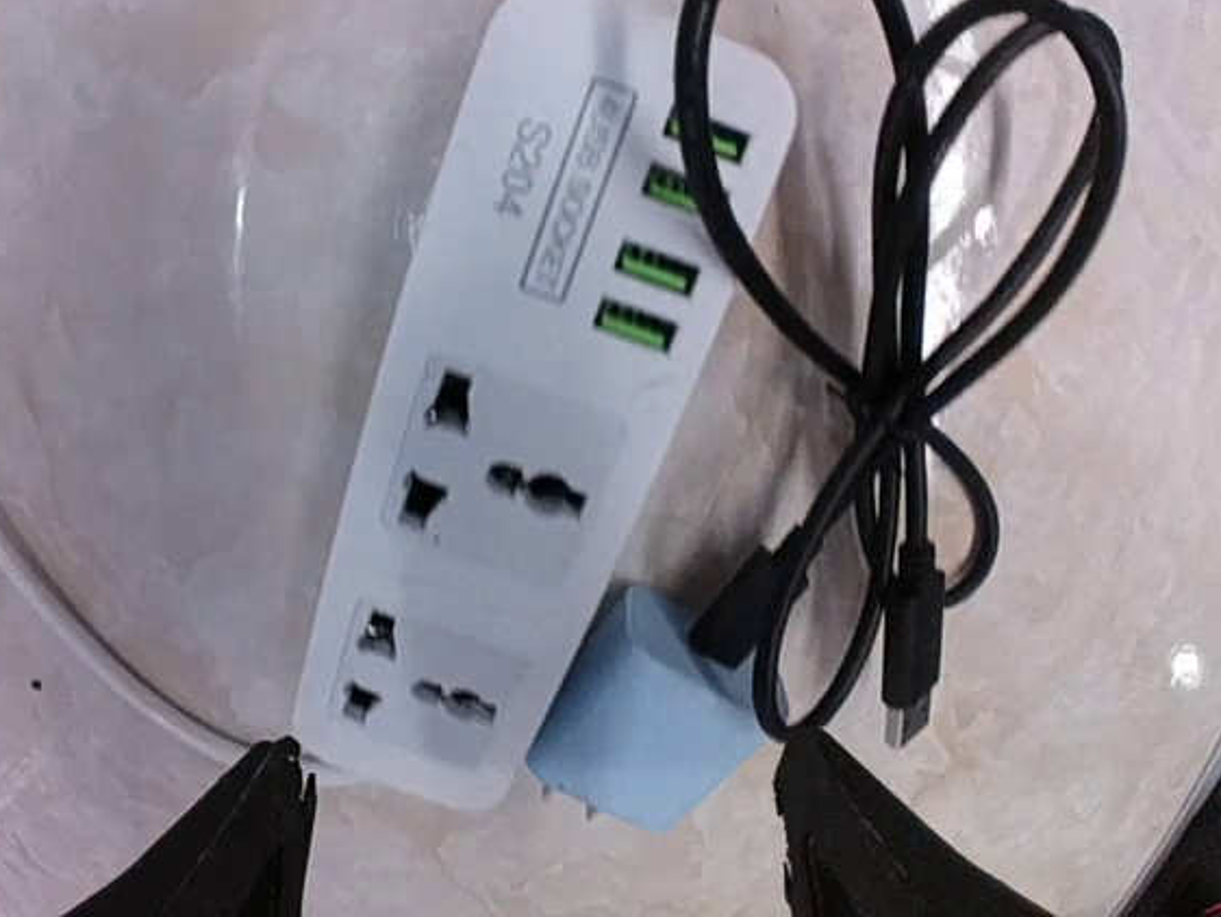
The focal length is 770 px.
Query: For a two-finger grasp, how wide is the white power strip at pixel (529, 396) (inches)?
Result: About 1.9 inches.
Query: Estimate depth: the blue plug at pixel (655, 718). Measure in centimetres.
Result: 13.9 centimetres, roughly.
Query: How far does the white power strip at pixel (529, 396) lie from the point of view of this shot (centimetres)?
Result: Roughly 12.2 centimetres.
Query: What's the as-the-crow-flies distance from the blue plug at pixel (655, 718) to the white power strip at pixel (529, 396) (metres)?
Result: Looks like 0.069 metres.
